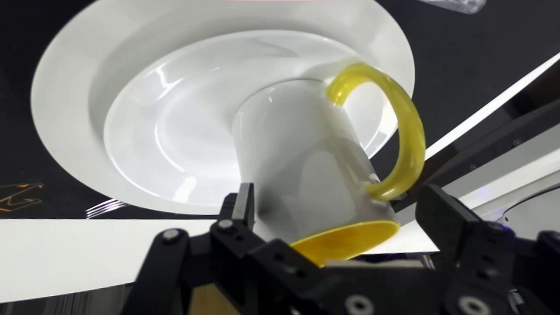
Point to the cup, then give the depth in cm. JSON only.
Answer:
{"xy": [297, 153], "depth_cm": 16.0}

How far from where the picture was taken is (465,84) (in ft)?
0.783

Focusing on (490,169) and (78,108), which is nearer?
(78,108)

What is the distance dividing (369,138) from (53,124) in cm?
21.0

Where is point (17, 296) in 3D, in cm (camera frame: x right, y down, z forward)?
(-44.7, 24.2, 52.0)

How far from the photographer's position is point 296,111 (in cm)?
17.3

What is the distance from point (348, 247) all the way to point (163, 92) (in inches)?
5.60

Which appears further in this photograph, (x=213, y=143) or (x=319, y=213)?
(x=213, y=143)

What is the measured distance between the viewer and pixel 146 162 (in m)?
0.212

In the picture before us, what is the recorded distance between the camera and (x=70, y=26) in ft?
0.405

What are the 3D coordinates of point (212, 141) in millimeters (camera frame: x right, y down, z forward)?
(-47, -12, 224)

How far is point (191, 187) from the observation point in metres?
0.257

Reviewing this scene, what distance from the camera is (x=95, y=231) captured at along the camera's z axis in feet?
1.163

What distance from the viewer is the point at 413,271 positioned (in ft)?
0.286

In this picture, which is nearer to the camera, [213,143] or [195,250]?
[195,250]

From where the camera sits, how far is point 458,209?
0.126m

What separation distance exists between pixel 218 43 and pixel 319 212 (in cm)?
9.2

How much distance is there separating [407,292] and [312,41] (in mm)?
117
